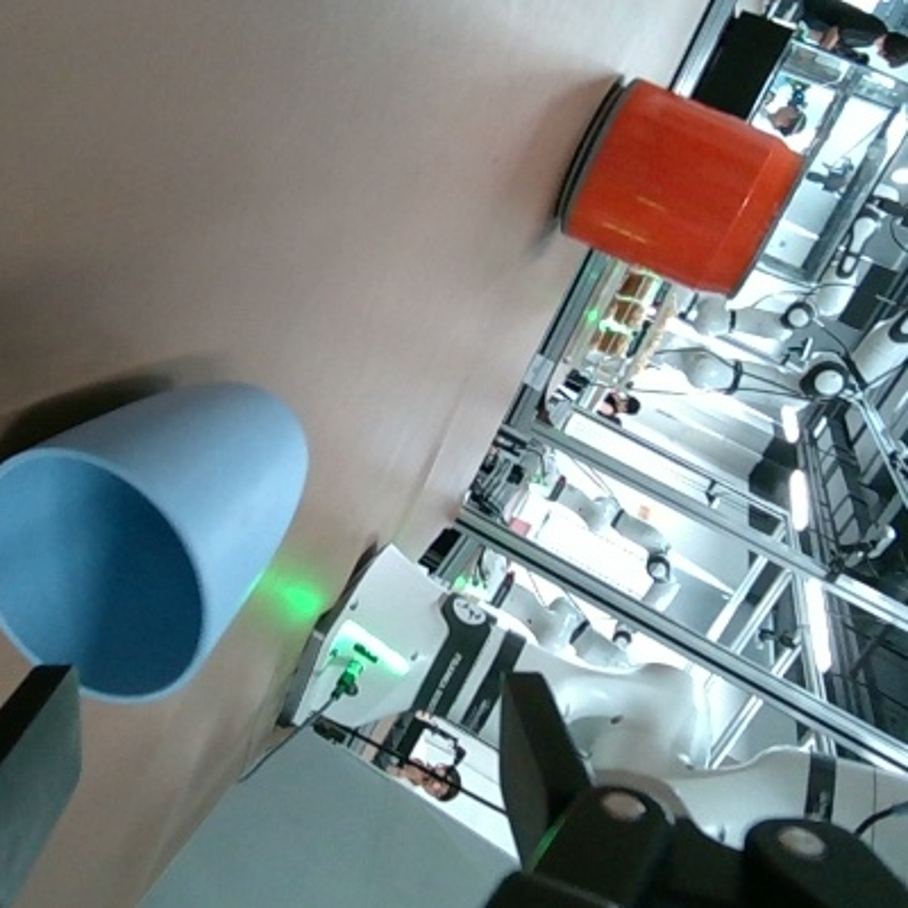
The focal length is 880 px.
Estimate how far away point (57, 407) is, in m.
0.258
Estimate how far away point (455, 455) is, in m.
1.186
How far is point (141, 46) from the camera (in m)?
0.217
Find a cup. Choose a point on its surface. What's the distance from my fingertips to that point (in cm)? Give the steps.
Where the fingertips would meet: at (290, 735), depth ~ 16.4 cm
Cup: at (146, 541), depth ~ 28.8 cm
Ahead = object depth - fingertip depth = 28.8 - 16.4 = 12.4 cm
Right of the fingertips ~ -5.5 cm
Down from the fingertips ~ -1.7 cm
Straight-line distance = sqrt(ahead**2 + right**2 + down**2) = sqrt(12.4**2 + (-5.5)**2 + (-1.7)**2) = 13.7 cm
